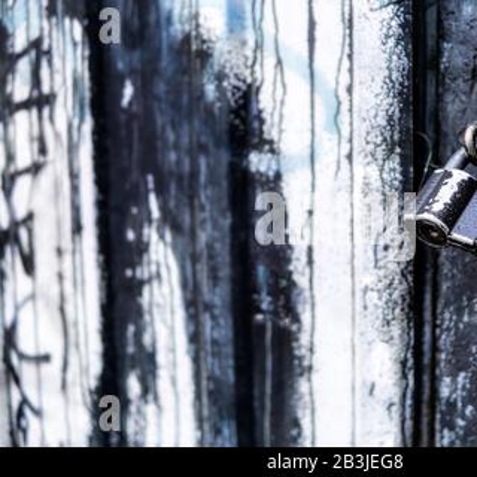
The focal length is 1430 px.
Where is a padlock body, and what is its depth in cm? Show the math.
Location: (443, 204)
Edges: (425, 242), (459, 170)
Apparent size = √((459 - 425)² + (242 - 170)²) = 80 px
Actual size ≈ 5.5 cm
Distance = focal length × actual size / apparent size = 1430 × 5.5 / 80 = 98.3 cm
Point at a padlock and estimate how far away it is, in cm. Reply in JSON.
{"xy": [474, 206], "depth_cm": 99.1}
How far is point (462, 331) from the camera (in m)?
1.140
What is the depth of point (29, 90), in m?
1.169
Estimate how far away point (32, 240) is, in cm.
119.4
